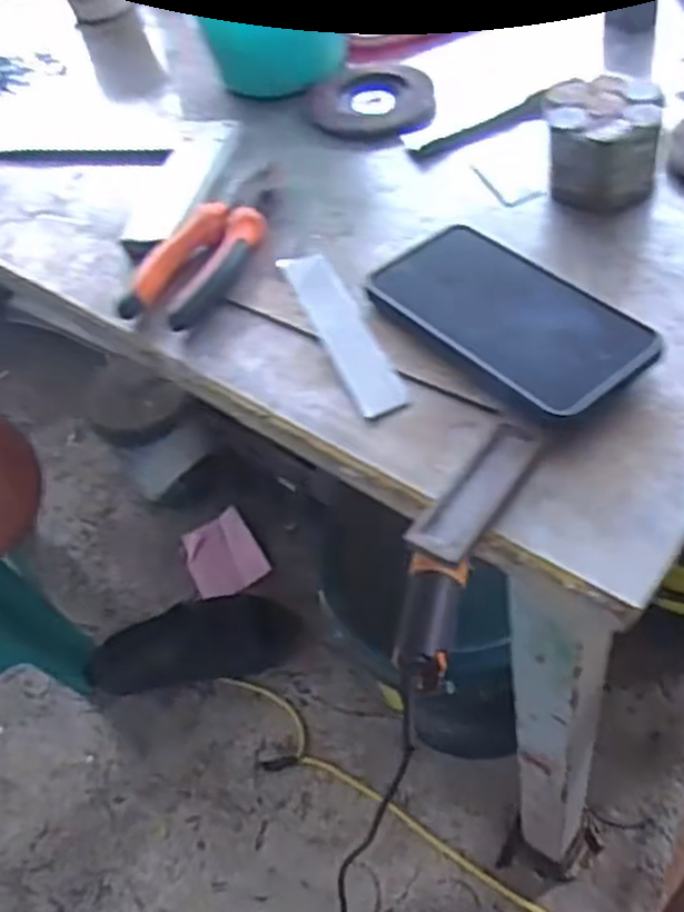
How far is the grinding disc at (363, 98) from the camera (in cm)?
61.8
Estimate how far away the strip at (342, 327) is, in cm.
46.1
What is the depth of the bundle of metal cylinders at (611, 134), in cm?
51.2
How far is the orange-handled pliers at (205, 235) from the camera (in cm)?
51.2
